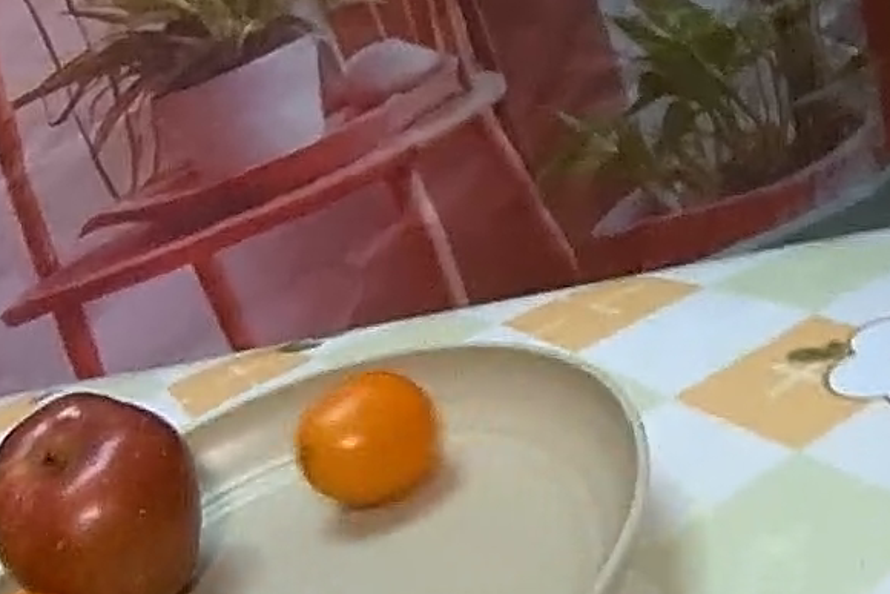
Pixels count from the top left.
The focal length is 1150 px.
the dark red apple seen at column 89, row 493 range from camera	11 inches
